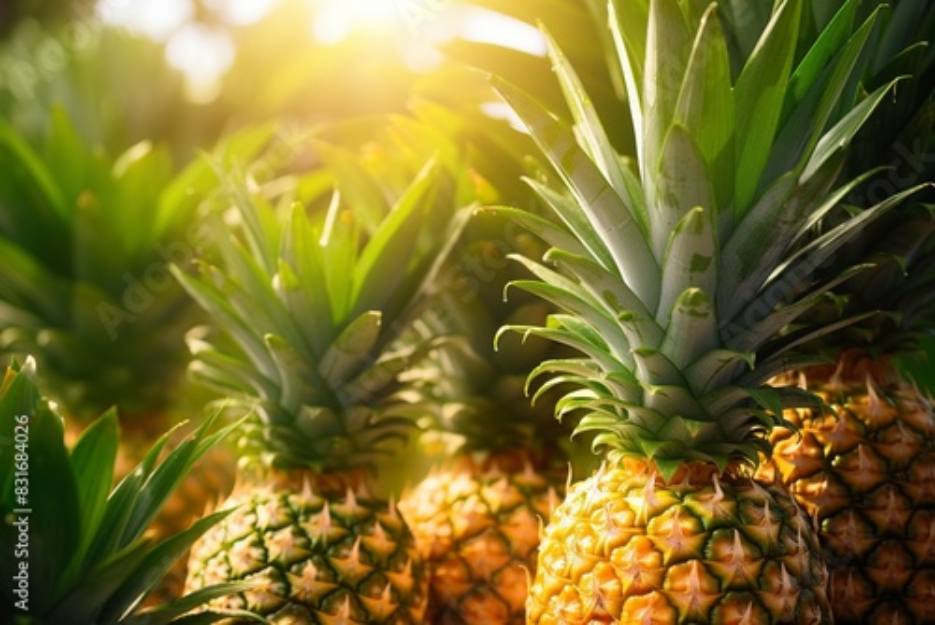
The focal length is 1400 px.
From the look of it, the pineapple crown near (328,290) is 65.6cm from the camera.
The pineapple leaf near (591,199) is approximately 2.3cm in width.
The real-world width of the pineapple crown near (328,290) is close to 12.6cm.
